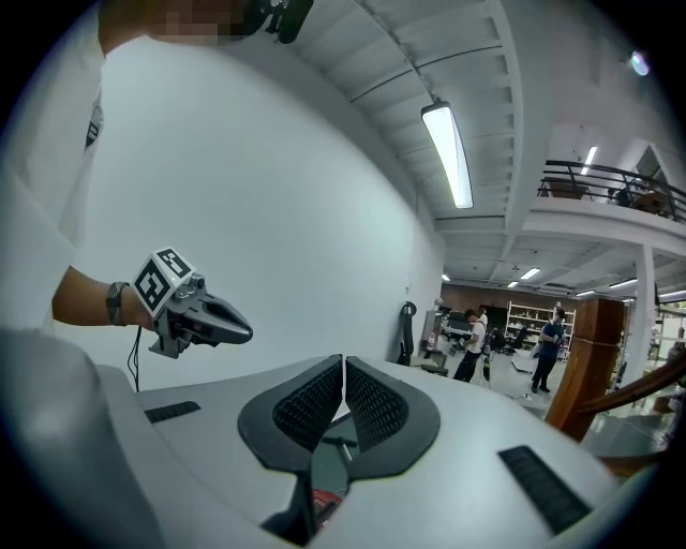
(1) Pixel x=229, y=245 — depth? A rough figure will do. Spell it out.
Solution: Fifty-three centimetres
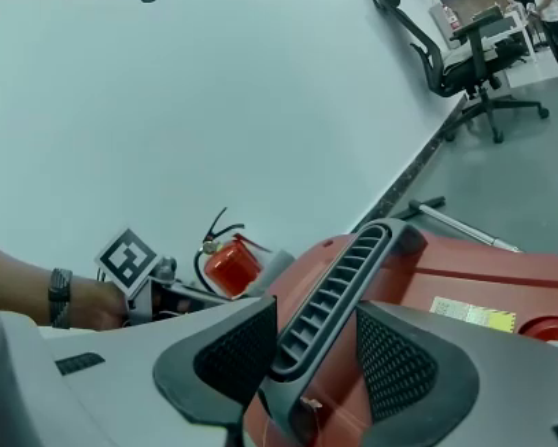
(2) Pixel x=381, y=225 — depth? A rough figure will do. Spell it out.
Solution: Twelve centimetres
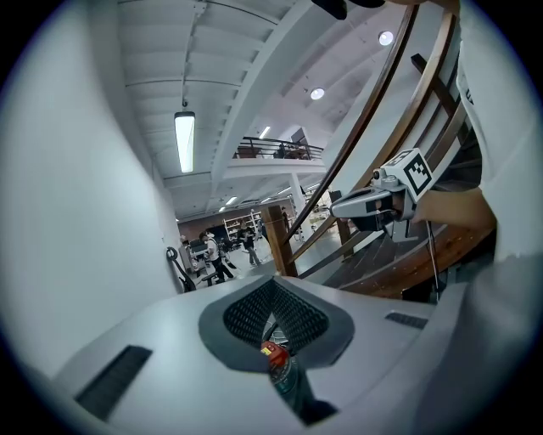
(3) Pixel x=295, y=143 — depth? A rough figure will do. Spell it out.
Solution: Four hundred sixty-nine centimetres
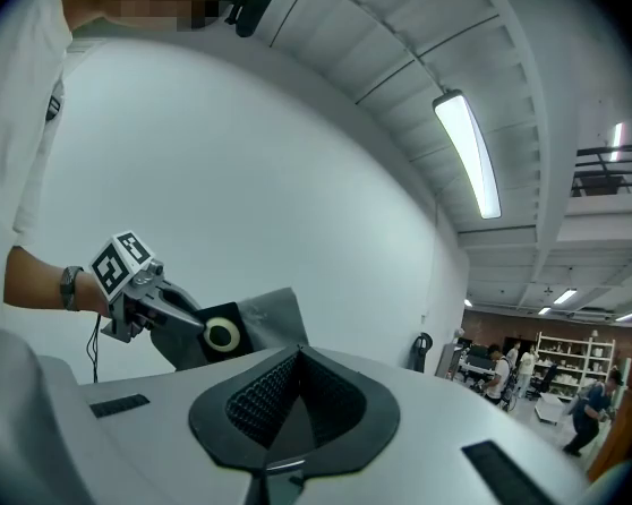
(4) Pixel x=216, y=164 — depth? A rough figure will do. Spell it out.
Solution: Fifty-five centimetres
